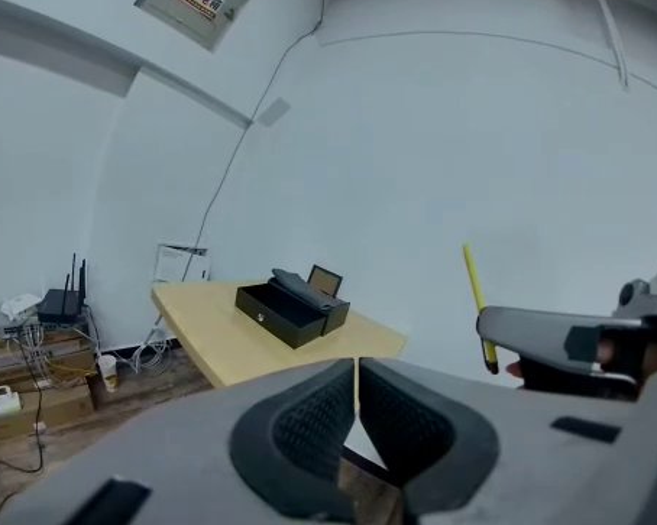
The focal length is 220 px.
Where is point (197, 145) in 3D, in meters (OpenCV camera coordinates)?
(-0.693, -0.593, 0.969)

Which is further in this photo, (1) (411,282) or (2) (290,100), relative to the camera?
(2) (290,100)

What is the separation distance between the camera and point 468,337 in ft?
2.127

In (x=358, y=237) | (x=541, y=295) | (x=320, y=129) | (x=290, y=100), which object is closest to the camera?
(x=541, y=295)

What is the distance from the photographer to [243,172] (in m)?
1.250

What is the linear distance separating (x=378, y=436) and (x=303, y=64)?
160.3 cm

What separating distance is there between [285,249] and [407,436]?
1.032m

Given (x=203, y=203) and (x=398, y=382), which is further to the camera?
(x=203, y=203)

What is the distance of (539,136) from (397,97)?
0.601 meters

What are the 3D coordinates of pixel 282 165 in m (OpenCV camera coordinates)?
(-0.249, -0.511, 1.091)

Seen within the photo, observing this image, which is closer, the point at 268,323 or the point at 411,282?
the point at 268,323

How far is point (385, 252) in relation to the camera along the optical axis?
2.654 feet

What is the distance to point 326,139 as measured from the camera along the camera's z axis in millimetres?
957

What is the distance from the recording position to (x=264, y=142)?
1.183 metres

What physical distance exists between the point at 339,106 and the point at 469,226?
83.2 cm

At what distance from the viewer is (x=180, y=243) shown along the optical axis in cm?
110.6

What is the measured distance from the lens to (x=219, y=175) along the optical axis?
113.8 centimetres

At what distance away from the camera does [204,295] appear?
609 mm

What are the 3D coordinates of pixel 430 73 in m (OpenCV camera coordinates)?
(0.430, -0.829, 0.692)

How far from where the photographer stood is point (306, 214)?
1004 mm

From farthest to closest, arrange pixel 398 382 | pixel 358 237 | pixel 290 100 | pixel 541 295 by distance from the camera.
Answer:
pixel 290 100, pixel 358 237, pixel 541 295, pixel 398 382

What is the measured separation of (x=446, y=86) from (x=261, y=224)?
43.84 inches

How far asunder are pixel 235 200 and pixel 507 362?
5.041ft
